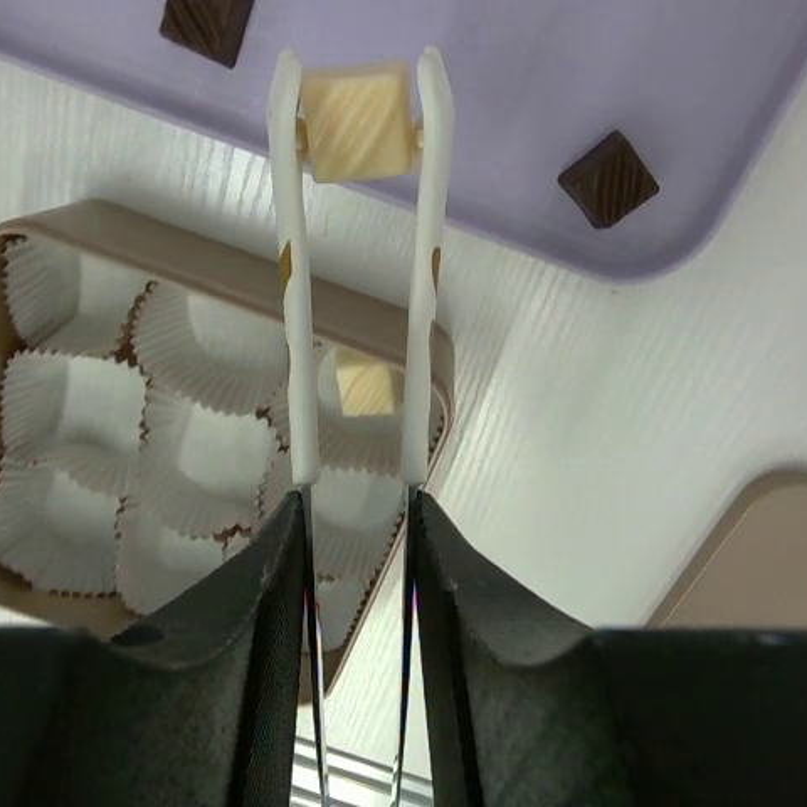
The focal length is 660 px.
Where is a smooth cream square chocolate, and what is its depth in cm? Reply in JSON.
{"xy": [357, 108], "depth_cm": 13.8}
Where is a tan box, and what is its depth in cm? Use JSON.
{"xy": [353, 320], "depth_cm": 24.9}
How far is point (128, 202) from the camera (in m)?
0.277
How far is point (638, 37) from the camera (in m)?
0.229
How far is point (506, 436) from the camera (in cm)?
30.2
